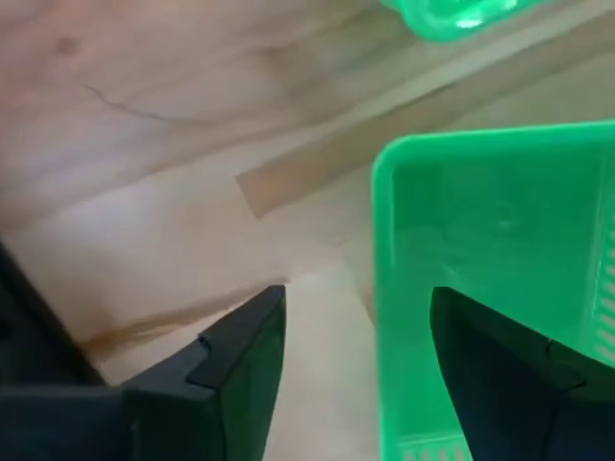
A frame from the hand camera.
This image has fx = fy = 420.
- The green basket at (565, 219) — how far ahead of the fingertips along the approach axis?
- approx. 6.5 centimetres
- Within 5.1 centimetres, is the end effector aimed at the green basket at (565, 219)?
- no
